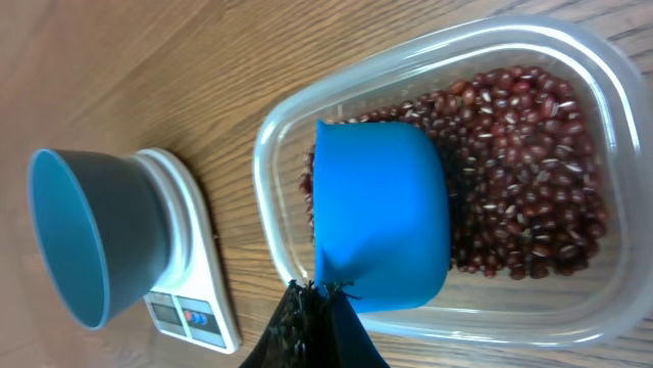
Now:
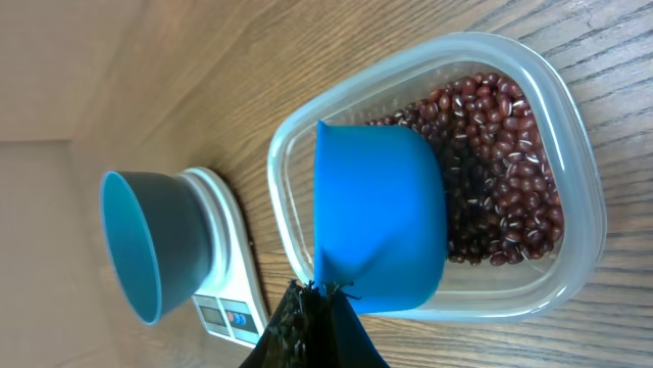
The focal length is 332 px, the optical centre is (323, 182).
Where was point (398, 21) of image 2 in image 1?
[408, 0]
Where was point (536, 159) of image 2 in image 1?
[578, 168]
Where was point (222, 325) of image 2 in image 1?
[178, 324]
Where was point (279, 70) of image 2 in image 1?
[259, 43]
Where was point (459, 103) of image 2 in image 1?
[487, 99]
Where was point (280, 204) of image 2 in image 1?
[264, 198]
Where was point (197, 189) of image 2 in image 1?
[153, 174]
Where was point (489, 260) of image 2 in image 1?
[507, 273]
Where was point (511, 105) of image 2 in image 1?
[557, 106]
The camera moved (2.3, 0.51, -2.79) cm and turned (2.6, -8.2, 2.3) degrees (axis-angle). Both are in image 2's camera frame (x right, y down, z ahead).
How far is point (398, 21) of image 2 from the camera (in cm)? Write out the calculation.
Match in image 1: (408, 0)
Lens distortion: small
Corrected for the turn = (408, 0) rotated by (-2.6, 8.2, -2.3) degrees = (451, 7)
Parallax in x = 451 - 398 = 53 px
Pixels from centre = 451 - 323 = 128 px
Depth = (focal length · move right - pixels from centre · move ahead) / parallax = (332 · 2.3 - 128 · (-2.79)) / 53 = (763.6 - (-357.12)) / 53 = 1120.72 / 53 = 21.1 cm
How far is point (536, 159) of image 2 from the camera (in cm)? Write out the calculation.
Match in image 1: (578, 168)
Lens distortion: small
Corrected for the turn = (578, 168) rotated by (-2.6, 8.2, -2.3) degrees = (662, 170)
Parallax in x = 662 - 536 = 126 px
Pixels from centre = 662 - 323 = 339 px
Depth = (focal length · move right - pixels from centre · move ahead) / parallax = (332 · 2.3 - 339 · (-2.79)) / 126 = (763.6 - (-945.81)) / 126 = 1709.41 / 126 = 13.6 cm
